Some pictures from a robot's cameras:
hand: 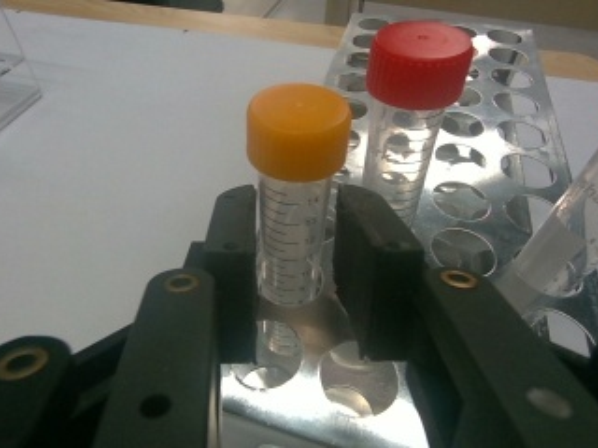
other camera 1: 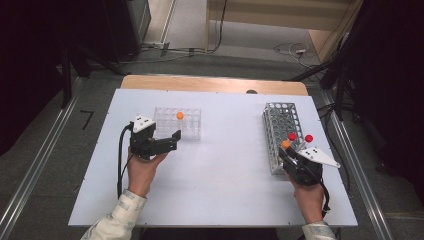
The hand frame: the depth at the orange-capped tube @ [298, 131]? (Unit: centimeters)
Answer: ~7.5 cm.
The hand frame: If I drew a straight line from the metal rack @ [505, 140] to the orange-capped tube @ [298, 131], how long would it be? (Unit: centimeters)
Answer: ~12.5 cm.
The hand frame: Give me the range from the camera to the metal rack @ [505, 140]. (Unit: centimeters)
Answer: ~16.8 cm.
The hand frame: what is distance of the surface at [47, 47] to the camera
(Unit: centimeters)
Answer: ~36.6 cm.
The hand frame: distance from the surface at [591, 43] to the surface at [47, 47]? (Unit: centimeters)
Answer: ~232.1 cm.
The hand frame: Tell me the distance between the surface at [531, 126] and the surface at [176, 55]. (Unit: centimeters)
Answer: ~30.2 cm.
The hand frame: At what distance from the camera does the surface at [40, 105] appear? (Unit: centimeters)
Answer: ~30.1 cm.
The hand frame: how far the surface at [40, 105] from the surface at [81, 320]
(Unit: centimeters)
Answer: ~20.7 cm.
